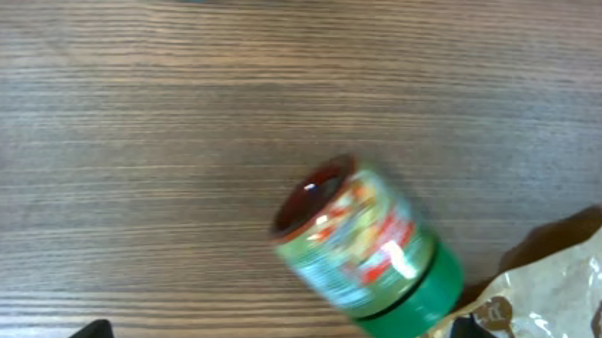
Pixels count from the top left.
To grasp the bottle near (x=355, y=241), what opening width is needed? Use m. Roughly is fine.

0.06 metres

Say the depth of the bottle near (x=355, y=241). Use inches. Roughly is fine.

8 inches

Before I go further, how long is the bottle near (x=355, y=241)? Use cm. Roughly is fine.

10 centimetres

